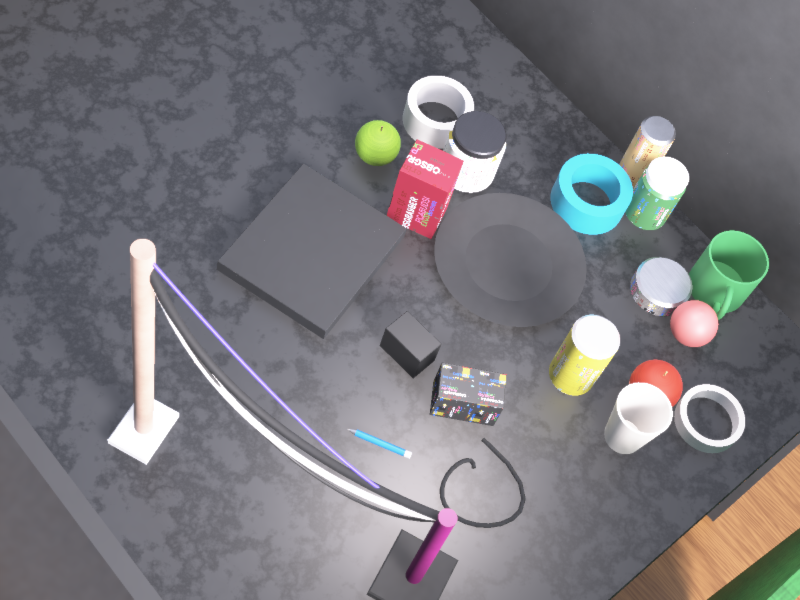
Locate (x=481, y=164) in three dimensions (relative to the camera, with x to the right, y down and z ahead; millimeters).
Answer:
(117, -195, 1865)

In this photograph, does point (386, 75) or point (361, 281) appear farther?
point (386, 75)

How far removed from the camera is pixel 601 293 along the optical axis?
1886mm

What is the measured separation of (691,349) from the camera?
186.5cm

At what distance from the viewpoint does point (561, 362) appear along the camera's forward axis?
1749 millimetres

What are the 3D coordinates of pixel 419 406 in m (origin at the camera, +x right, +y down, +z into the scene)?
(0.026, 0.144, 1.747)

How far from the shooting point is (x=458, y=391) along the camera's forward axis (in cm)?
170.0

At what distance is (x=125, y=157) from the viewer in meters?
1.862

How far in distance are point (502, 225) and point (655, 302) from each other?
24.9 cm

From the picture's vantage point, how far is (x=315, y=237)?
5.972ft

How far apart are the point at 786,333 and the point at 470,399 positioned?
527 millimetres

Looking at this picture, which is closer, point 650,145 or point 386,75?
point 650,145

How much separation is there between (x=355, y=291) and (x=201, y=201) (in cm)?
26.3

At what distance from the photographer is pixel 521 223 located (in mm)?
1915

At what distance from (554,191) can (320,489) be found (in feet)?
1.935

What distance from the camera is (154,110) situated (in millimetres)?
1910

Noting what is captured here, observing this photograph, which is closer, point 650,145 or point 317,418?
point 317,418

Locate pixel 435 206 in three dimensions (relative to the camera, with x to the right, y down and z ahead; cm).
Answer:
(5.0, -13.1, 181.3)

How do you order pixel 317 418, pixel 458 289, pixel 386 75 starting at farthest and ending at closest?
pixel 386 75 > pixel 458 289 > pixel 317 418

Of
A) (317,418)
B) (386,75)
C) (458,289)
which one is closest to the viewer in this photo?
(317,418)

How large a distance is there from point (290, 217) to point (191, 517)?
455 millimetres

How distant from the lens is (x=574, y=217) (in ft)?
6.266

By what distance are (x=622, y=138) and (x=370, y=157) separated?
627 millimetres
